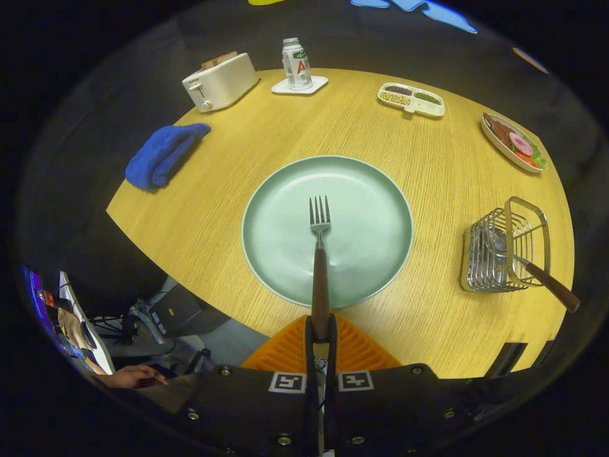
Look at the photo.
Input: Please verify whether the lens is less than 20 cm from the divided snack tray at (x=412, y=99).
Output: no
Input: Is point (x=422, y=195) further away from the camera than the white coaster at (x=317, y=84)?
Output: no
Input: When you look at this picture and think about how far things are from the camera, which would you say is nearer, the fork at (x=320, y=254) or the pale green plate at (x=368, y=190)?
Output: the fork
